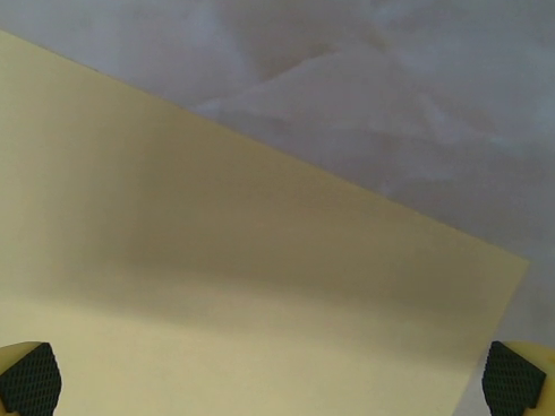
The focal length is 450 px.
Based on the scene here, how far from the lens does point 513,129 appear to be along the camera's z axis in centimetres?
10.4

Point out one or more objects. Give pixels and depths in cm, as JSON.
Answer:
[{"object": "paper", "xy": [190, 293], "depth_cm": 11.7}]

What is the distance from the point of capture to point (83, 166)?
0.12m

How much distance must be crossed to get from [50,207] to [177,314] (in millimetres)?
46

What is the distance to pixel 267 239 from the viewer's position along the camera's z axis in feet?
0.37

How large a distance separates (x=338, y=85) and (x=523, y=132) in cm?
4.5

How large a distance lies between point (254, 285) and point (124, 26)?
76 millimetres

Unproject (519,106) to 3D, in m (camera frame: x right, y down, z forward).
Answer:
(0.056, -0.024, 0.104)

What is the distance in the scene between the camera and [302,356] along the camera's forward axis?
114 mm

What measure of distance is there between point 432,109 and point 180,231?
2.74 inches

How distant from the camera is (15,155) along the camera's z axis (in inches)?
4.75

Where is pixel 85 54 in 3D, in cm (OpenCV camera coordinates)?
(-5.1, -4.1, 11.6)

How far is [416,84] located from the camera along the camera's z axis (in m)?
0.11

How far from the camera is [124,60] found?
4.52 inches

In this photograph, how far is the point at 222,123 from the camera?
11.3 cm
